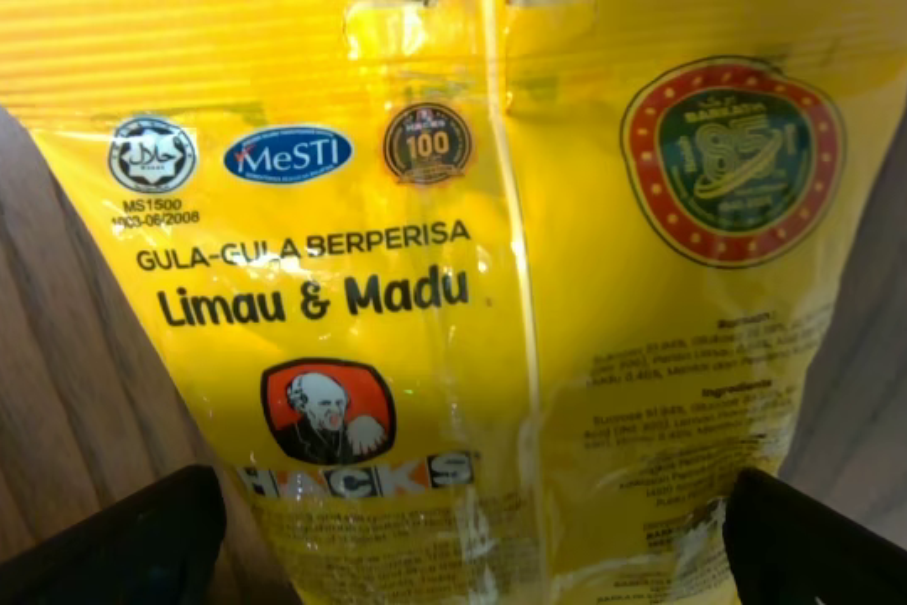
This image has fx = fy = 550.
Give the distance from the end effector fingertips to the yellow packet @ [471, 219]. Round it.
~5 cm

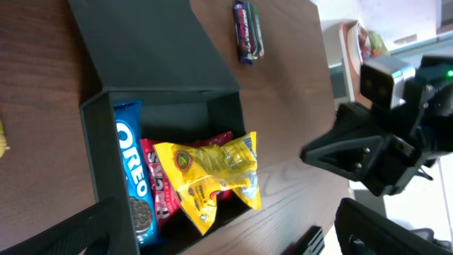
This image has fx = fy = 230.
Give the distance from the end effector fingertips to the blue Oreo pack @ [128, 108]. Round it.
~22 cm

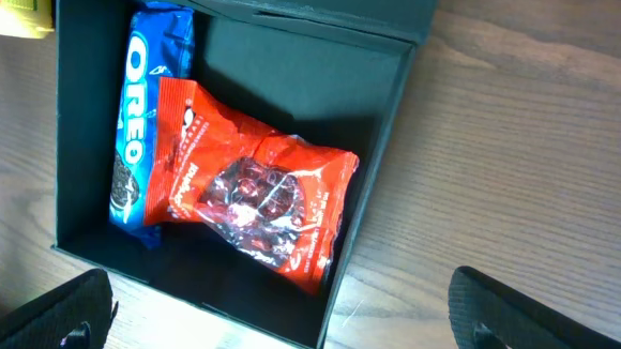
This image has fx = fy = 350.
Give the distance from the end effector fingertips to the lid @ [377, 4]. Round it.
~13 cm

